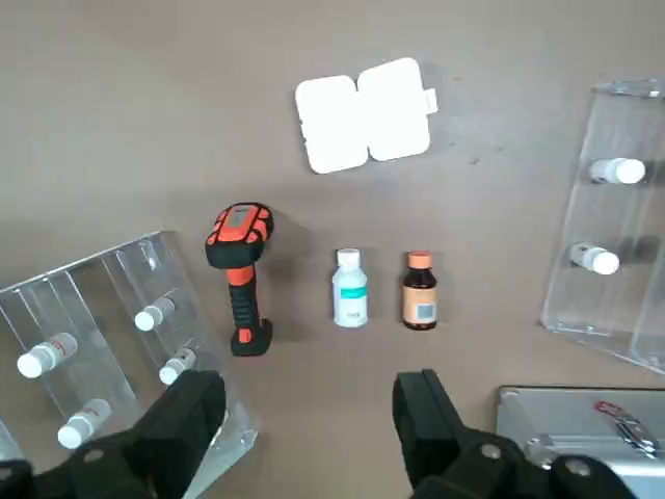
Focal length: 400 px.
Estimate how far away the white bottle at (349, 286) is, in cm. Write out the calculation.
True size ≈ 10.3 cm
Edges: (348, 248), (351, 326)
Size in pixels = √((351 − 348)² + (326 − 248)²) = 78 px
Depth = focal length × true size / size in pixels = 400 × 10.3 / 78 = 52.8 cm
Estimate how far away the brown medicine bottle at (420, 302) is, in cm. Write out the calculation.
True size ≈ 10.2 cm
Edges: (420, 252), (420, 330)
Size in pixels = 330 − 252 = 78 px
Depth = focal length × true size / size in pixels = 400 × 10.2 / 78 = 52.3 cm
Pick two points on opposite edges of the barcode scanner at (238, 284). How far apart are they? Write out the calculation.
True size ≈ 19.7 cm
Edges: (237, 356), (240, 203)
Size in pixels = √((240 − 237)² + (356 − 203)²) = 153 px
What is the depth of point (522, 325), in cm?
55.6
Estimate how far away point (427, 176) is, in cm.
51.9
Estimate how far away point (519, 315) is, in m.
0.55
